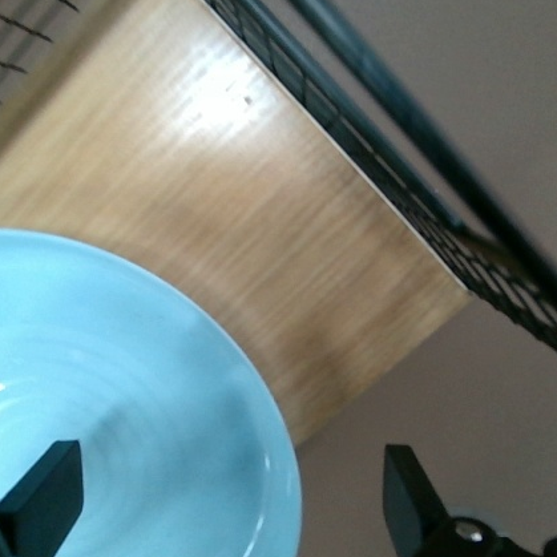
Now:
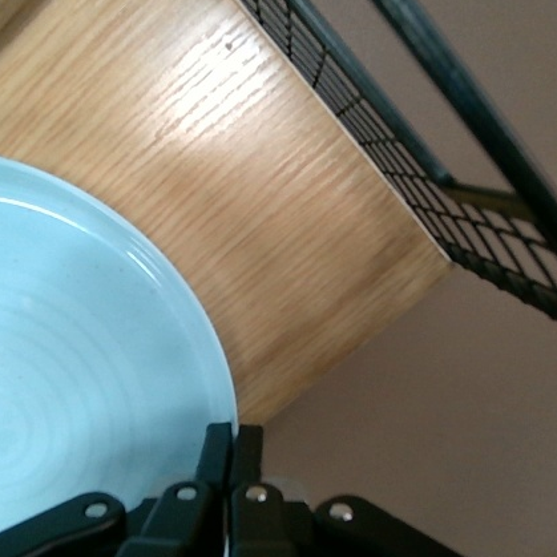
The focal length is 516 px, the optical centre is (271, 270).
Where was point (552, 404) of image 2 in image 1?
out of view
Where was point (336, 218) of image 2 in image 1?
[356, 254]
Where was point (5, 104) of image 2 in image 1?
[41, 163]
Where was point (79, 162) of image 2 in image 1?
[111, 214]
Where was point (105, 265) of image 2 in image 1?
[141, 309]
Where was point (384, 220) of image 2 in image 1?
[402, 253]
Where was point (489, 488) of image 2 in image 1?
[516, 491]
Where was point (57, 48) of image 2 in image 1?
[87, 110]
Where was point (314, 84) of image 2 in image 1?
[329, 128]
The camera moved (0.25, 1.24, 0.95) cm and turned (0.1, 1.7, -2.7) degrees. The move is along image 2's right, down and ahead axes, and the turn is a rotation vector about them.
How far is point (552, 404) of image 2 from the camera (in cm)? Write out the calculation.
Same point in image 1: out of view, so can't triangulate
Depth by eye: about 34.3 cm
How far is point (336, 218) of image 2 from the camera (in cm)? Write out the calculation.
Same point in image 1: (356, 254)
Lens distortion: small
Without the rotation = (356, 254) rotated by (-0.1, -1.7, 2.7) degrees = (341, 259)
Parallax in y = 259 - 218 = 41 px
Pixels from centre = 259 - 270 = -11 px
Depth = (focal length * move down - pixels from centre * move ahead) / parallax = (516 * 1.24 - (-11) * 0.95) / 41 = (639.84 - (-10.45)) / 41 = 650.29 / 41 = 15.9 cm
